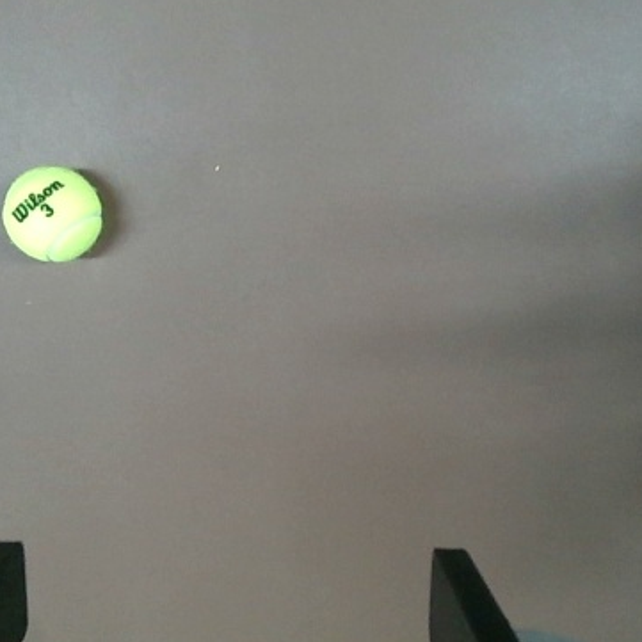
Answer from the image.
Operator: What's the actual width across the tennis ball seen at (50, 210)?
Robot: approximately 65 millimetres
